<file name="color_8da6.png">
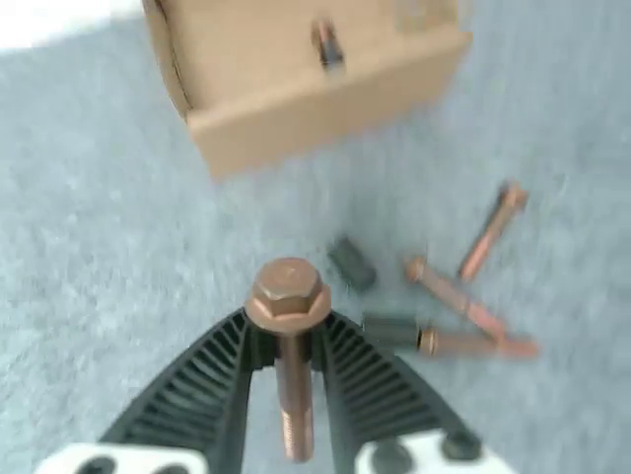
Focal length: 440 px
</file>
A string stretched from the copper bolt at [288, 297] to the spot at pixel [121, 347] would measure 218 mm.
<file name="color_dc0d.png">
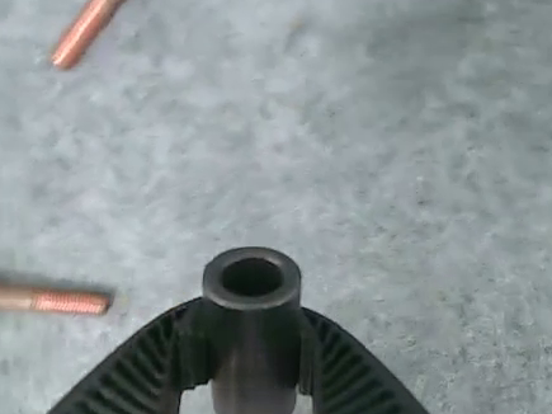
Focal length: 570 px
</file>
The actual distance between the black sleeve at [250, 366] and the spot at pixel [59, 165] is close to 154 mm.
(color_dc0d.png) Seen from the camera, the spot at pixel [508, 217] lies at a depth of 227 mm.
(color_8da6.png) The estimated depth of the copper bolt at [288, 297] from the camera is 113 mm.
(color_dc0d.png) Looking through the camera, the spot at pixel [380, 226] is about 231 mm away.
